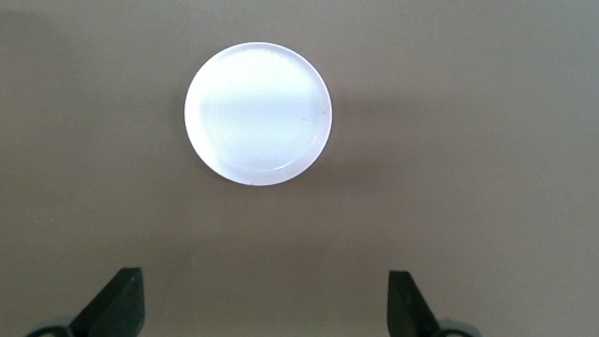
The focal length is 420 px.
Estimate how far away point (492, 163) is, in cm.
57.2
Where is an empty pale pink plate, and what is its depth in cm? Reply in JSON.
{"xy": [258, 114], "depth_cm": 54.0}
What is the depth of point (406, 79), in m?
0.540
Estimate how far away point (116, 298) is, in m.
0.127
